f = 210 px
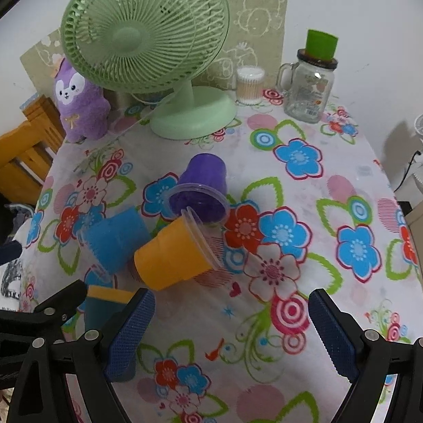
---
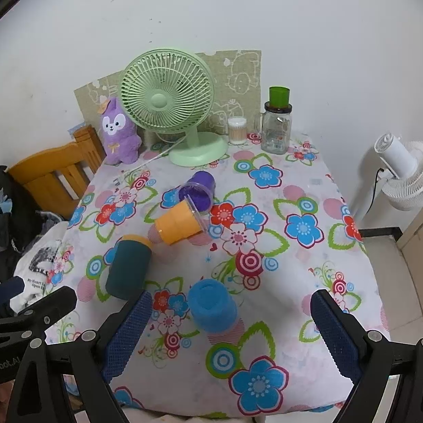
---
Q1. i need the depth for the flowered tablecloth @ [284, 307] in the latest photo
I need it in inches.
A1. 12.6 in

